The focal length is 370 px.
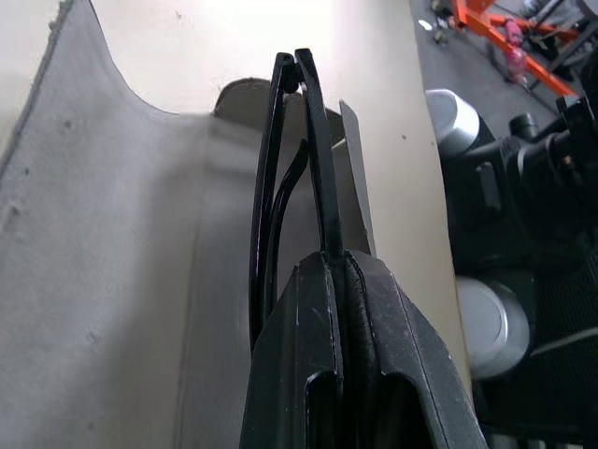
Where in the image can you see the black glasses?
[318, 159]

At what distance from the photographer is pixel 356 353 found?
63 millimetres

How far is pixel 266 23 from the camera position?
194mm

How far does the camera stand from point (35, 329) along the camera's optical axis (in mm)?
98

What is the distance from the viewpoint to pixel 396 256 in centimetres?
16.4

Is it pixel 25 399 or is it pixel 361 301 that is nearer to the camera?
pixel 361 301

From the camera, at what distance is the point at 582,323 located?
0.991 feet

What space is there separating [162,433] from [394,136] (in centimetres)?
17.0

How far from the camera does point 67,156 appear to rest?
11.9cm

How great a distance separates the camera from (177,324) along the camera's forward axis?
11.4 centimetres

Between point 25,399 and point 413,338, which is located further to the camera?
point 25,399

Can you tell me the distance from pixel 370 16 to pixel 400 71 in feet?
0.155

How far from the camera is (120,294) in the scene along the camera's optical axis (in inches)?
4.35

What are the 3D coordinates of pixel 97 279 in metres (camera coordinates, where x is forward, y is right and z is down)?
(0.110, -0.061, 0.015)

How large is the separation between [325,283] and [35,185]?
98 millimetres

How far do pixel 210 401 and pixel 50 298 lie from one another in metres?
0.055

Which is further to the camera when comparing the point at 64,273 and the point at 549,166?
the point at 549,166

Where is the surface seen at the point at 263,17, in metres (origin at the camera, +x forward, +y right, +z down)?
(0.195, -0.020, -0.114)
